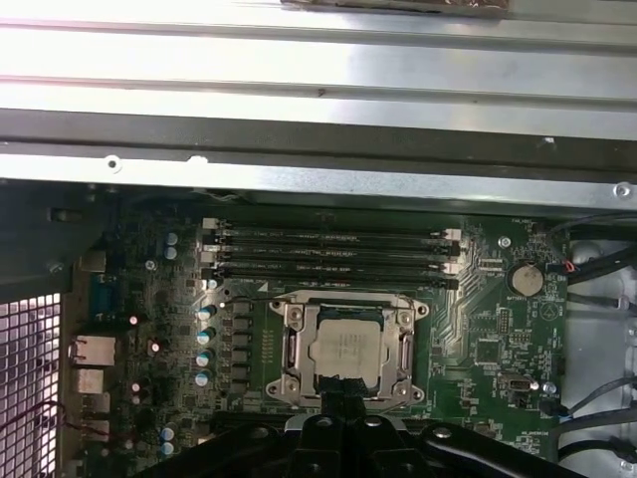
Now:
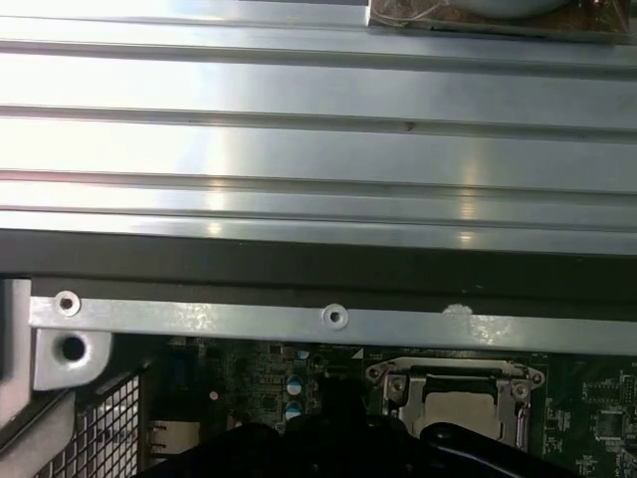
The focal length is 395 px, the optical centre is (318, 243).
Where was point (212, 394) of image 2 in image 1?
[132, 319]
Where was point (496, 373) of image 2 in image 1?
[383, 304]
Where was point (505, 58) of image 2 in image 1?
[403, 30]
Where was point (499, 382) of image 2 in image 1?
[385, 311]
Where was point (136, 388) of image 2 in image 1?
[57, 305]
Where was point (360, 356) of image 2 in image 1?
[265, 288]
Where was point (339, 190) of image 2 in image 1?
hidden
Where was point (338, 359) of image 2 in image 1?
[245, 292]
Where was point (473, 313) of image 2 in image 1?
[208, 162]
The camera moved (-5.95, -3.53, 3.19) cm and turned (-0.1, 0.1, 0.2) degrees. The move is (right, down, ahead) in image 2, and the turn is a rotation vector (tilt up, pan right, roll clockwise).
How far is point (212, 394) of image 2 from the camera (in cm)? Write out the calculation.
In image 1: (132, 319)
Lens distortion: small
Corrected for the turn = (132, 319) rotated by (0.1, -0.1, -0.2) degrees = (131, 319)
Disparity in x = 131 - 212 = -81 px
Pixels from centre = 131 - 318 = -187 px
Depth = (focal length * move right - pixels from centre * move ahead) / disparity = (395 * (-5.95) - (-187) * 3.19) / (-81) = (-2350.25 - (-596.53)) / (-81) = -1753.72 / (-81) = 21.7 cm
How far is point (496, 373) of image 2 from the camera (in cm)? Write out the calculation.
In image 1: (383, 304)
Lens distortion: small
Corrected for the turn = (383, 304) rotated by (0.1, -0.1, -0.2) degrees = (382, 303)
Disparity in x = 382 - 496 = -114 px
Pixels from centre = 382 - 318 = 64 px
Depth = (focal length * move right - pixels from centre * move ahead) / disparity = (395 * (-5.95) - 64 * 3.19) / (-114) = (-2350.25 - 204.16) / (-114) = -2554.41 / (-114) = 22.4 cm
